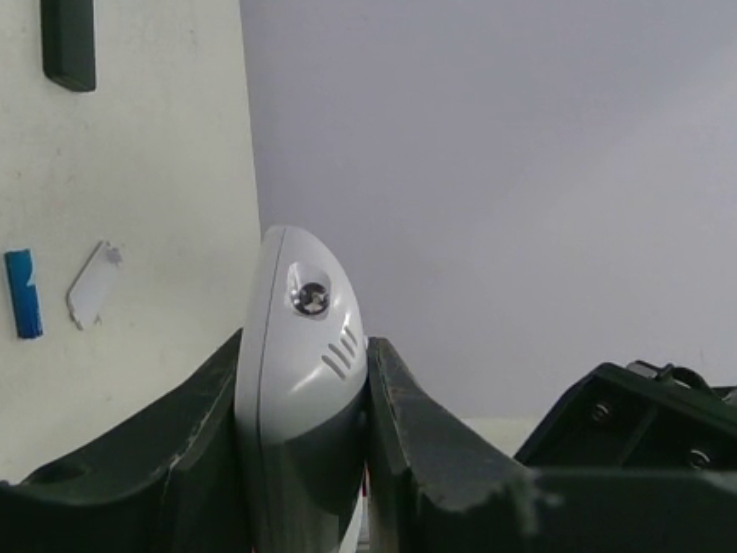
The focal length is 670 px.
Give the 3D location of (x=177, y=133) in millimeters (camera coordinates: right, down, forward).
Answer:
(-157, -118, 543)

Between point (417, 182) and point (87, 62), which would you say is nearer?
point (87, 62)

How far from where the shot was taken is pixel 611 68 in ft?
2.536

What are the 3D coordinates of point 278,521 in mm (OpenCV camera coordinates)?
(-15, 41, 112)

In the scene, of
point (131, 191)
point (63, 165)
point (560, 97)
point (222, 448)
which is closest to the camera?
point (222, 448)

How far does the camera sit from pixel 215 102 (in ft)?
2.131

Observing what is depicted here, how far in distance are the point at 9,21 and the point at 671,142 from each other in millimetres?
700

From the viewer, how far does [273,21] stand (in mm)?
797

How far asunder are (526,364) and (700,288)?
22.0 cm

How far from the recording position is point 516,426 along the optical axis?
0.840m

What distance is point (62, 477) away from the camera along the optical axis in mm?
69

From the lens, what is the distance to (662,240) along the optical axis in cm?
79.9

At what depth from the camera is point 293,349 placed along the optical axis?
102 mm

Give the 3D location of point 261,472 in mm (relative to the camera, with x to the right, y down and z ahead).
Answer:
(-17, 31, 105)

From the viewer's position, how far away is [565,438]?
21.0 centimetres

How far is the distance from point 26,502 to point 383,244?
791 mm

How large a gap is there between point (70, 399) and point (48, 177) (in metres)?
0.121

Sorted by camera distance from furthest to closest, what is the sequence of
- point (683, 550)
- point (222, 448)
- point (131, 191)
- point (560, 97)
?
point (560, 97)
point (131, 191)
point (222, 448)
point (683, 550)

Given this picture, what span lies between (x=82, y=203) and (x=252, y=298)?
12.28 inches

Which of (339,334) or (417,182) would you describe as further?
(417,182)

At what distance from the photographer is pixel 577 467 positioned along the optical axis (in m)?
0.203

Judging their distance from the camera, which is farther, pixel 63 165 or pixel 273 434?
pixel 63 165

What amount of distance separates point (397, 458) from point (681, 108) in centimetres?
80.7
